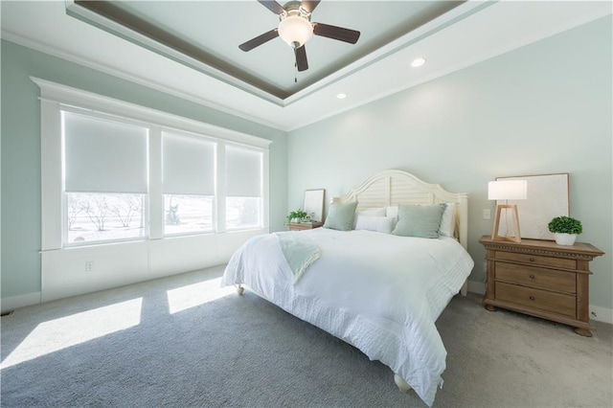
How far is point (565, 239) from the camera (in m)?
1.956
